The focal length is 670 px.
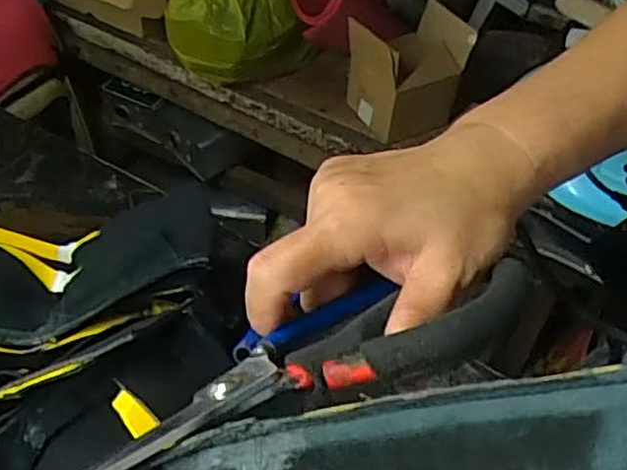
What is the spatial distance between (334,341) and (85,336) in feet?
0.851

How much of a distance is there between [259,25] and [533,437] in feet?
3.337

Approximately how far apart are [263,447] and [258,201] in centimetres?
125.0

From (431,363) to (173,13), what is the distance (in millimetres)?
995

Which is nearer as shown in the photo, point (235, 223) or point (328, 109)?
point (328, 109)

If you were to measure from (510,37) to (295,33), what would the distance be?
522 millimetres

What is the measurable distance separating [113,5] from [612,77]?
107.6 cm

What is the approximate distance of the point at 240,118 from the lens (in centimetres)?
122.9

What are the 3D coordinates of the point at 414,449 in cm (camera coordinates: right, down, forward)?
(2.7, 5.8, 18.1)

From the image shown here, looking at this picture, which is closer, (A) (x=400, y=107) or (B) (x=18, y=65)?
(A) (x=400, y=107)

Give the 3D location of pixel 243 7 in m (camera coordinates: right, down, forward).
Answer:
(-0.112, -0.361, 1.050)

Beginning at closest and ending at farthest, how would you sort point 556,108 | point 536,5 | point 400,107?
1. point 556,108
2. point 400,107
3. point 536,5

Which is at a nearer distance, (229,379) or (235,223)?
(229,379)

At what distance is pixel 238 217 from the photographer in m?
1.459

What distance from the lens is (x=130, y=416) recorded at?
37.7 centimetres

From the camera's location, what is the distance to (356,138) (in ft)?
3.691

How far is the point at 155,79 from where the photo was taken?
132.6cm

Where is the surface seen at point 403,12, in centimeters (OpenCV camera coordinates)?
(28.9, -71.4, 213.2)

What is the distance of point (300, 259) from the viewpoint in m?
0.246

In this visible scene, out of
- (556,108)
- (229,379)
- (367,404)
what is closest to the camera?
(367,404)

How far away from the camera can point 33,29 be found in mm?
1266

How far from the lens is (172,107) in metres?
1.347

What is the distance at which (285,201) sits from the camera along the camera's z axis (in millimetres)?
1420
